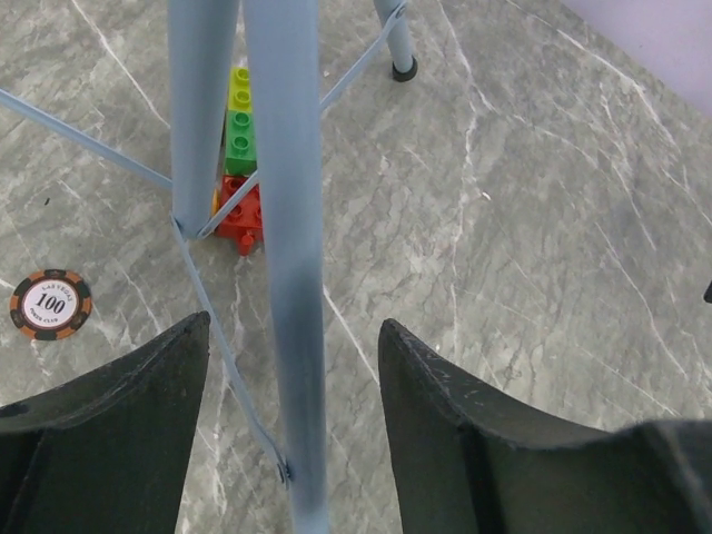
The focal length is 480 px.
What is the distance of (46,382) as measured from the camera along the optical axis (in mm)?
234

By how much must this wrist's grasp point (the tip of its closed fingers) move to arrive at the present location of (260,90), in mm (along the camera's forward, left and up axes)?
(-60, -2, 51)

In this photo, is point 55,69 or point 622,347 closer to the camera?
point 55,69

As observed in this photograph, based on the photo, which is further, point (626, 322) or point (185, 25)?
point (626, 322)

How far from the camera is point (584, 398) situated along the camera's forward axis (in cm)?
34.2

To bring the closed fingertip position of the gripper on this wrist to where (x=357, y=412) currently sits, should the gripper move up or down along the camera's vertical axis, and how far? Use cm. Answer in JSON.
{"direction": "down", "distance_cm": 6.8}

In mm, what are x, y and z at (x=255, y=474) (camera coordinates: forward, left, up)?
(254, 55, -112)

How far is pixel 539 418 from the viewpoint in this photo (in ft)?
0.256

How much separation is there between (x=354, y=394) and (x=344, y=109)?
20.6 cm

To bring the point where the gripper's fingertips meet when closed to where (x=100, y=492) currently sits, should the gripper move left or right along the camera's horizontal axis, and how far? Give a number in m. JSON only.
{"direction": "left", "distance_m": 0.020}

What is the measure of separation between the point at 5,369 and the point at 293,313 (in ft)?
0.684

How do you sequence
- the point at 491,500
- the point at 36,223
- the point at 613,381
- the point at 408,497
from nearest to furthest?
the point at 491,500
the point at 408,497
the point at 36,223
the point at 613,381

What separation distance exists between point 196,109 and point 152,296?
146 mm

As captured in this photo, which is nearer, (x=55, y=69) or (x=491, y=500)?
(x=491, y=500)

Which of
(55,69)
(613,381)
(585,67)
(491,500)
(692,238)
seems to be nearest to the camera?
(491,500)

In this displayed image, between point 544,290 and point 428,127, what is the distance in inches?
5.93

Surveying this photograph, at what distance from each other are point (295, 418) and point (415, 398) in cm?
4.7

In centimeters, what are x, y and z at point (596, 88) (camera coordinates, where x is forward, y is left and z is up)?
(46.6, -22.3, 16.6)

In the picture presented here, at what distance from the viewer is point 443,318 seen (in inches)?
12.85

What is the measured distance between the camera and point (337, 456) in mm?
272

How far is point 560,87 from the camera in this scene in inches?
17.72

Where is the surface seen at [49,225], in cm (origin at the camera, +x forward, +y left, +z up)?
(26.0, 17.6, 2.4)

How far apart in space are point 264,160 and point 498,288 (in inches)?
11.18

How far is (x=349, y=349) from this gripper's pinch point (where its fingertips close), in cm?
15.3

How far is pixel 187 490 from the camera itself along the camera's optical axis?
240 millimetres

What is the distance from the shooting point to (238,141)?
26.7 cm

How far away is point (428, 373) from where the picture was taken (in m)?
0.099
